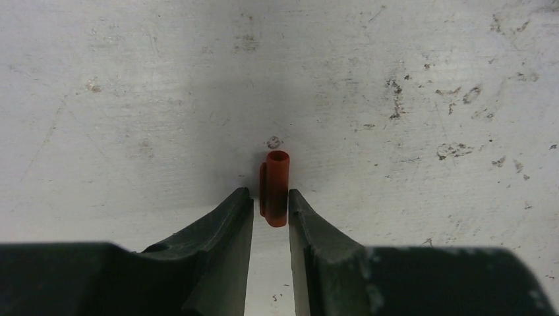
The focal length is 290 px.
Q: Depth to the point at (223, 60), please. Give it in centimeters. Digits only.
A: 11.3
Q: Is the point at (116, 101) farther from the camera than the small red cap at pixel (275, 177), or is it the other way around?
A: small red cap at pixel (275, 177)
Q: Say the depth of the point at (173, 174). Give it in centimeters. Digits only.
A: 13.8
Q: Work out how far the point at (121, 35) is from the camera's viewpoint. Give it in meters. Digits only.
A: 0.103
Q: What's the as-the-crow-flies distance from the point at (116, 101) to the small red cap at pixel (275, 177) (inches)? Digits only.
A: 3.0
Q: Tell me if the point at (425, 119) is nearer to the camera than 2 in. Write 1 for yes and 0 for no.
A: 0
